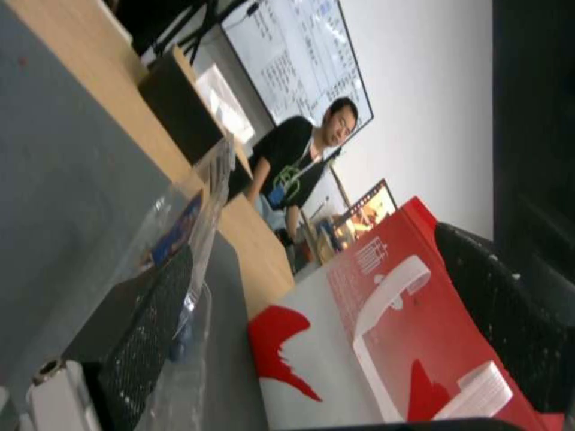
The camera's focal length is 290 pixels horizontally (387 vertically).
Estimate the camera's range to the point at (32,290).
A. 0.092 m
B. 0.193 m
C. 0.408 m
B. 0.193 m
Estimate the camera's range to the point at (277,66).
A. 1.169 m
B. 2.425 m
B. 2.425 m
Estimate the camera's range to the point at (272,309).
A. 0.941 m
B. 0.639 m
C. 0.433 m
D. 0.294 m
C. 0.433 m
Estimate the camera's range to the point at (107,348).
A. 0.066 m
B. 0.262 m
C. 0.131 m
A. 0.066 m
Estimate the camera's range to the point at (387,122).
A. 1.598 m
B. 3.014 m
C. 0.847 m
B. 3.014 m
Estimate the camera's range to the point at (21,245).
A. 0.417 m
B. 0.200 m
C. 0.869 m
B. 0.200 m
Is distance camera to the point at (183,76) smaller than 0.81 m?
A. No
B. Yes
B. Yes
